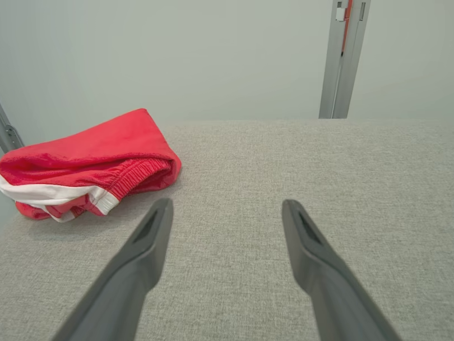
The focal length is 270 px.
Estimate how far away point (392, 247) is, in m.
0.205
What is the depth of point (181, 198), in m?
0.276
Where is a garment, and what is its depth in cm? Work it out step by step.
Position in the image: (68, 175)
Edges: (11, 198), (168, 146)
Size in pixels = √((168 - 11)² + (198 - 146)²) = 165 px
Real size ≈ 14.2 cm
Distance = focal length × real size / size in pixels = 270 × 14.2 / 165 = 23.2 cm
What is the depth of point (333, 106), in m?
0.699
